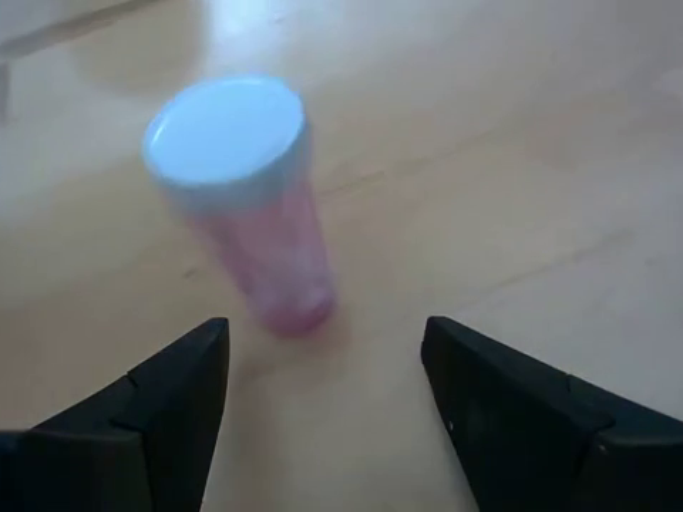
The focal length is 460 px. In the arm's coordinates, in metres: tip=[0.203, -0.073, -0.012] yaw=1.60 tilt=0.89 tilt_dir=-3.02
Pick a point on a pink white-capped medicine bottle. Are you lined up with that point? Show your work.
Pink white-capped medicine bottle: pixel (245, 192)
Going straight down, the gripper lands at: (322, 351)
Offset right in the image ≈ -0.009 m
Offset up in the image ≈ 0.003 m
Image right, in the arm's axes = (cos(yaw), sin(yaw)) = (cos(1.60), sin(1.60)) = (-0.029, 1.000)
Image up, in the arm's axes = (-sin(yaw), cos(yaw)) = (-1.000, -0.029)
Move = offset right * image right + offset up * image up = -0.009 * (-0.029, 1.000) + 0.003 * (-1.000, -0.029) = (-0.003, -0.009) m
Goal = tip + move = (0.203, -0.073) + (-0.003, -0.009) = (0.200, -0.082) m
Length of the move = sqrt((-0.003)^2 + (-0.009)^2) = 0.009 m
Lined up (within 0.02 m)? 0.009 < 0.02, so yes
